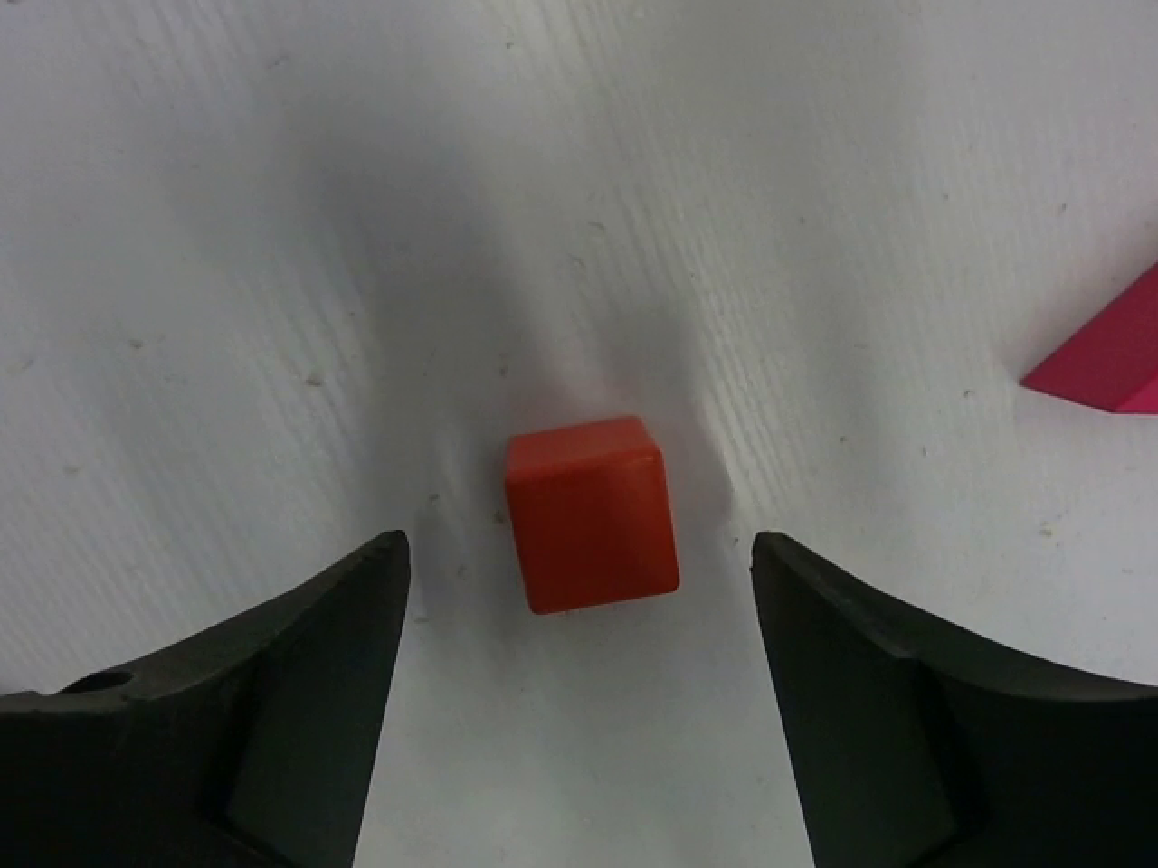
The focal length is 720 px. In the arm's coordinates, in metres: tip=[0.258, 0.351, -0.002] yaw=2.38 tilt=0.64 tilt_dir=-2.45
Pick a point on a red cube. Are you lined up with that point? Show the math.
Red cube: pixel (592, 514)
Where the gripper would land, going straight down: (586, 530)
Gap right in the picture: about 0.000 m
Gap up in the picture: about 0.010 m
Picture right, in the arm's axes = (cos(yaw), sin(yaw)) = (cos(2.38), sin(2.38)) = (-0.724, 0.690)
Picture up, in the arm's axes = (-sin(yaw), cos(yaw)) = (-0.690, -0.724)
Move = gap right * picture right + gap up * picture up = 0.000 * (-0.724, 0.690) + 0.010 * (-0.690, -0.724) = (-0.007, -0.007) m
Target = tip + move = (0.258, 0.351) + (-0.007, -0.007) = (0.251, 0.344) m
Length of the move = sqrt((-0.007)^2 + (-0.007)^2) = 0.010 m
Lined up (within 0.02 m)? 0.010 < 0.02, so yes
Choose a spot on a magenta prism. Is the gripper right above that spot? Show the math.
Magenta prism: pixel (1104, 353)
Where the gripper would land, going straight down: (586, 530)
Gap right in the picture: about 0.110 m
Gap up in the picture: about 0.037 m
Picture right, in the arm's axes = (cos(yaw), sin(yaw)) = (cos(2.38), sin(2.38)) = (-0.724, 0.690)
Picture up, in the arm's axes = (-sin(yaw), cos(yaw)) = (-0.690, -0.724)
Move = gap right * picture right + gap up * picture up = 0.110 * (-0.724, 0.690) + 0.037 * (-0.690, -0.724) = (-0.105, 0.049) m
Target = tip + move = (0.258, 0.351) + (-0.105, 0.049) = (0.153, 0.400) m
Length of the move = sqrt((-0.105)^2 + 0.049^2) = 0.116 m
Lined up (within 0.02 m)? 0.116 >= 0.02, so no
